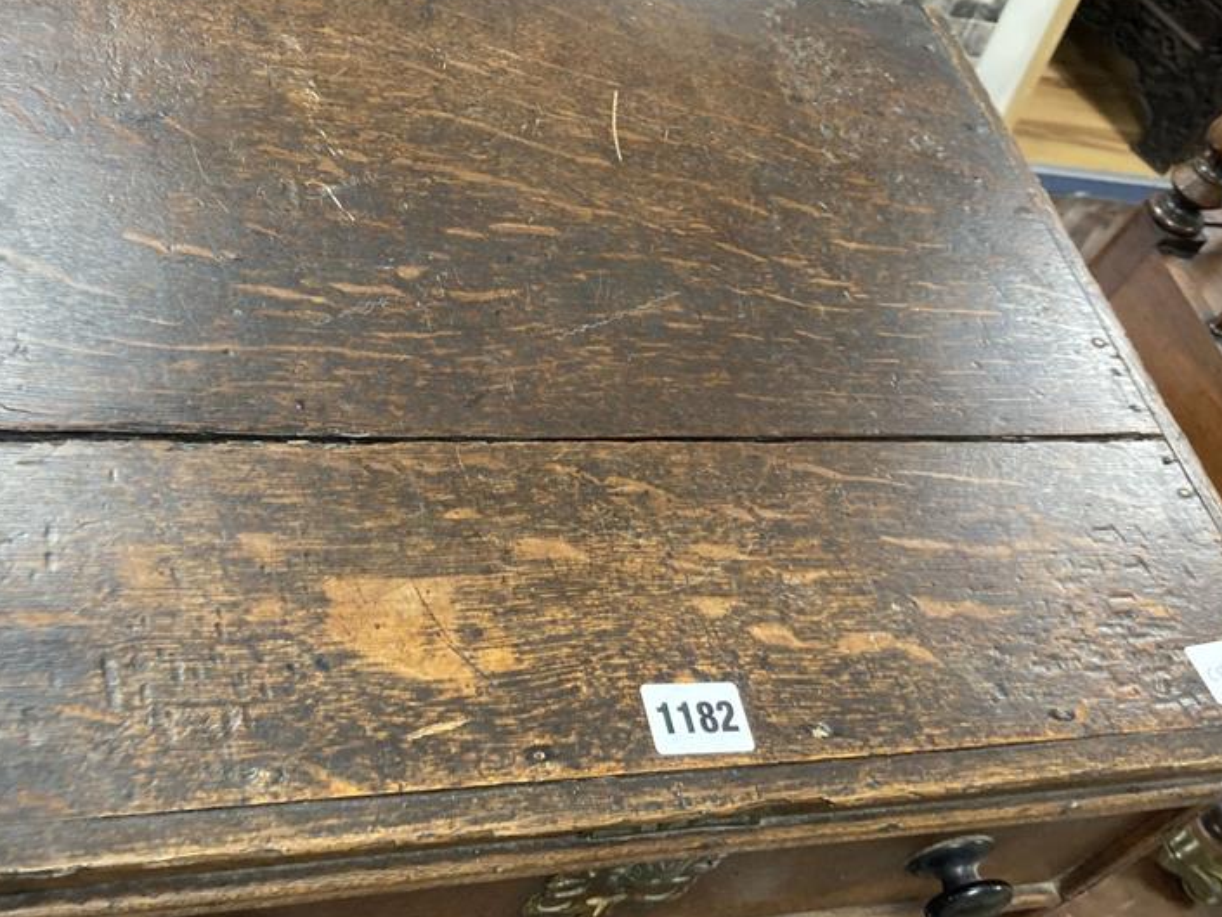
**Question:** depth of the point at (x=28, y=92)
Use a full sentence.
**Answer:** Looking through the camera, the point at (x=28, y=92) is about 31.7 in away.

**Question:** Looking at this photo, what's the depth of the drawer front at (x=487, y=916)? Use a full sentence.
**Answer:** Looking through the camera, the drawer front at (x=487, y=916) is about 30.9 in away.

**Question:** Where along the depth axis is the small paper sticker at (x=697, y=718), counting from the camera? Use a full sentence.
**Answer:** The small paper sticker at (x=697, y=718) has a depth from the camera of 28.3 in.

